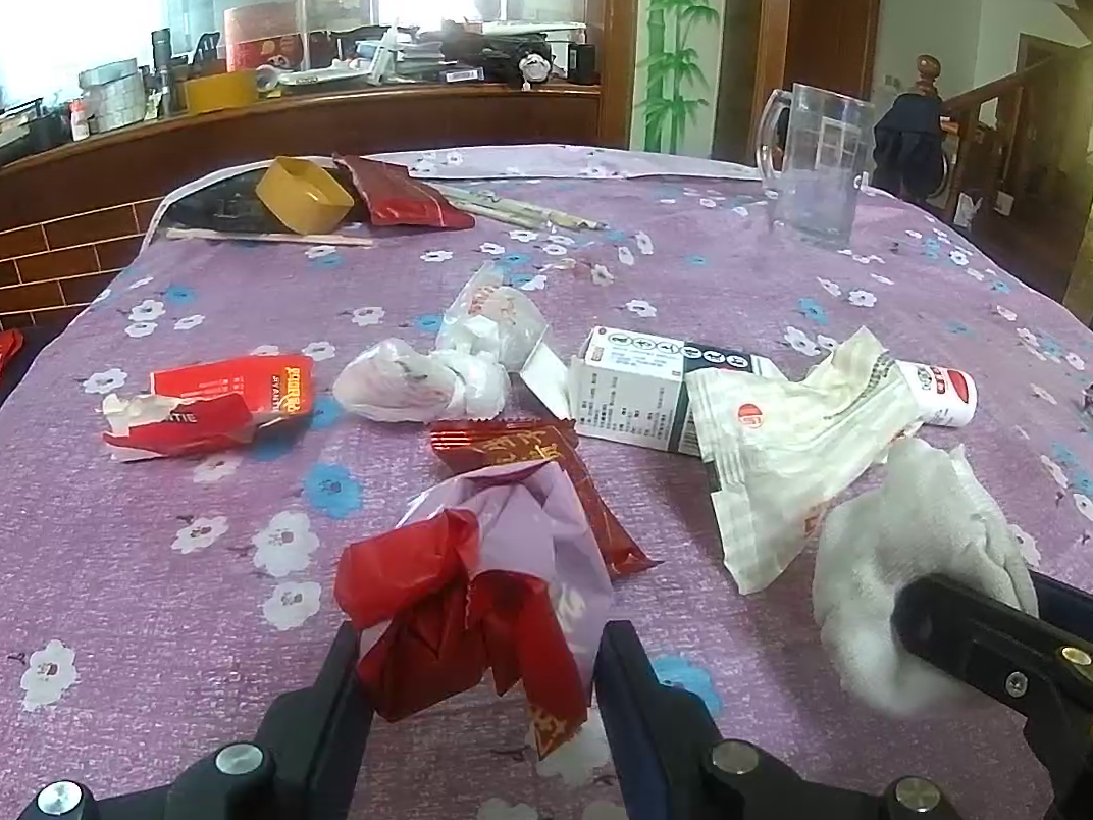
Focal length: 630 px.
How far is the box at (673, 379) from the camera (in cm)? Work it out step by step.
True size ≈ 4.6 cm
Endpoints: (661, 449), (680, 340)
Size in the image = √((680 - 661)² + (449 - 340)²) = 111 px
Distance from the camera = focal length × true size / size in the image = 630 × 4.6 / 111 = 26.1 cm
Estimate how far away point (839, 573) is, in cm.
13.7
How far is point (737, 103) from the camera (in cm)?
86.4
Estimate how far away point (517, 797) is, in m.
0.140
